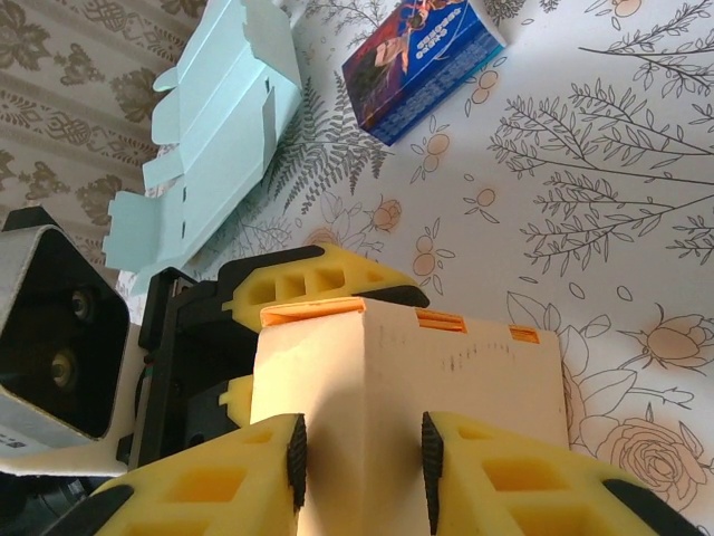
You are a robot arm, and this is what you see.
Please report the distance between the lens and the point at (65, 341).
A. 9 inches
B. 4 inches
B
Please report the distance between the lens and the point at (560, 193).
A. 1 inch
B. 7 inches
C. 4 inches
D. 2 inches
B
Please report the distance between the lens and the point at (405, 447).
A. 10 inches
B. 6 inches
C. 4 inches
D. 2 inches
C
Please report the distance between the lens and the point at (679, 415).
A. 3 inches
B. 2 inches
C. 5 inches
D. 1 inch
C
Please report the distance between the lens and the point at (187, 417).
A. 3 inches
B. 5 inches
B
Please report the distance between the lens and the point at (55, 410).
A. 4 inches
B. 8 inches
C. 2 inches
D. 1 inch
A
